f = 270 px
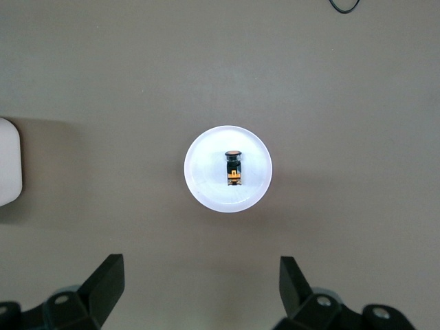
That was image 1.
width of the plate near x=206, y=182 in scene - 7 inches
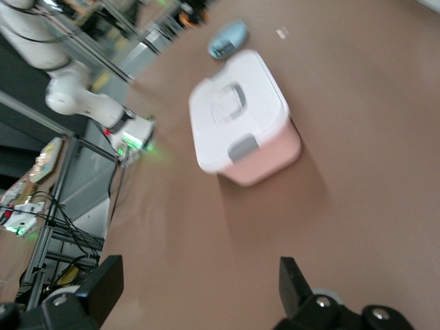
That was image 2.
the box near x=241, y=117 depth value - 23 inches
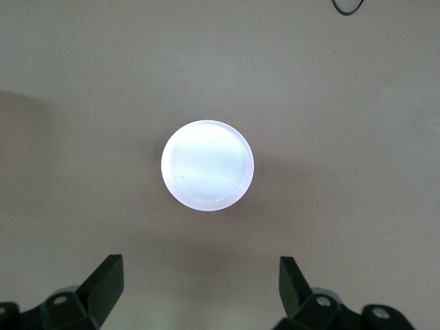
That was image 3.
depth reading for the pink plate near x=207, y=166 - 22 inches
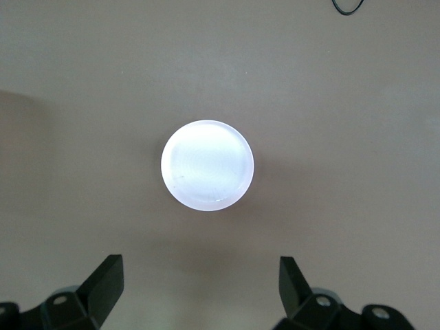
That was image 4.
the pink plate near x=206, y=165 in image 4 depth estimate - 22 inches
